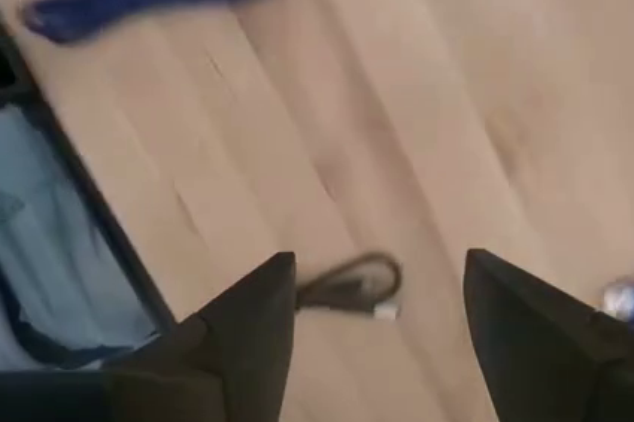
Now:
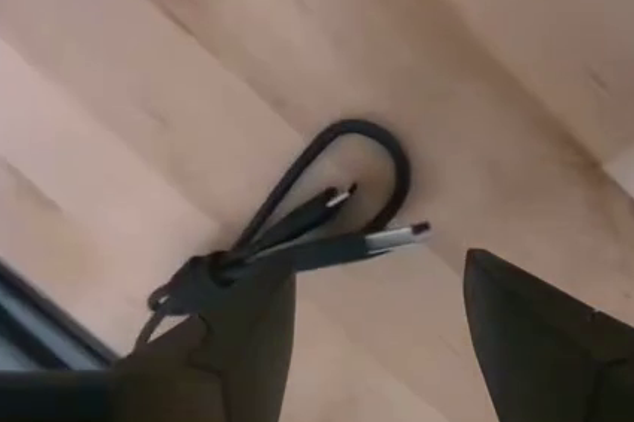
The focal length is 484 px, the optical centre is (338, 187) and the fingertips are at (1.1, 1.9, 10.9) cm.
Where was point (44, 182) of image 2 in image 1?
[200, 220]
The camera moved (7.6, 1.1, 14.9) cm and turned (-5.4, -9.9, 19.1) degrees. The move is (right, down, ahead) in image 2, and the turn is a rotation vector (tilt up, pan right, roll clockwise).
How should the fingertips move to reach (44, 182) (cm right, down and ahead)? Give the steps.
In image 1: (200, 220)
Lens distortion: small
Corrected for the turn = (200, 220) rotated by (5.4, 9.9, -19.1) degrees = (296, 203)
Disparity in x = 296 - 44 = 252 px
Pixels from centre = 296 - 338 = -42 px
Depth = (focal length · move right - pixels from centre · move ahead) / disparity = (484 · 7.6 - (-42) · 14.9) / 252 = (3678.4 - (-625.8)) / 252 = 4304.2 / 252 = 17.1 cm
Right of the camera = (x - centre x) · depth / focal length = (44 - 338) · 17.1 / 484 = -10.4 cm
Down from the camera = (y - centre y) · depth / focal length = (182 - 187) · 17.1 / 484 = -0.2 cm
From the fingertips = (right, down, depth) - fingertips = (-10.4, -0.2, 17.1) - (1.1, 1.9, 10.9) = (-11.5, -2.1, 6.2) cm
If I closed now, would that point be between the fingertips? no
